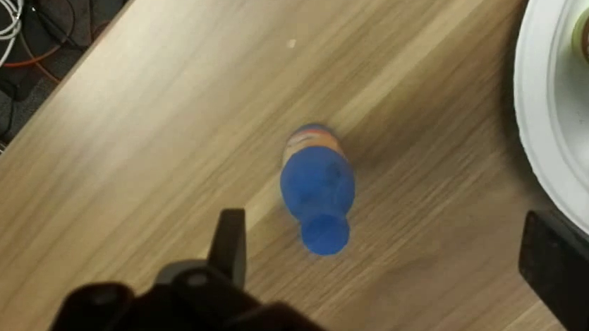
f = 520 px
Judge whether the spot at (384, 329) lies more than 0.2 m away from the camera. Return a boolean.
true
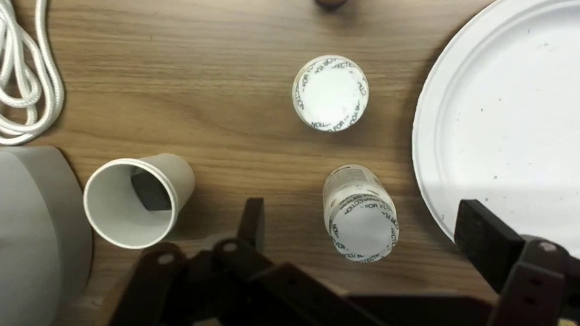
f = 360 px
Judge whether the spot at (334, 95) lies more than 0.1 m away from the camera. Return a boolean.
true
